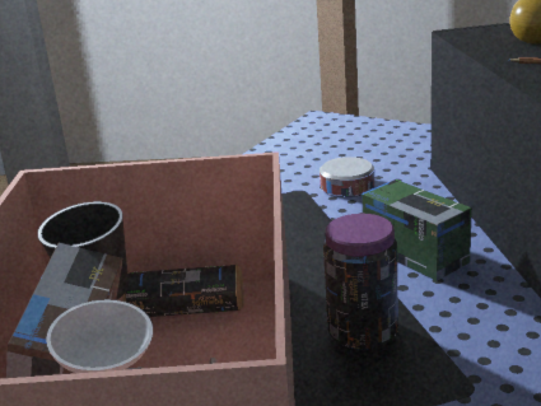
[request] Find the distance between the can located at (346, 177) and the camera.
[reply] 1.153m
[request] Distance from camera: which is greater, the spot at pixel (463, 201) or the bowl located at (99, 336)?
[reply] The spot at pixel (463, 201)
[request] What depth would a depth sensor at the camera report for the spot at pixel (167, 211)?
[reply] 0.919m
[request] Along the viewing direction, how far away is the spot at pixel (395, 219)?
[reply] 0.956m
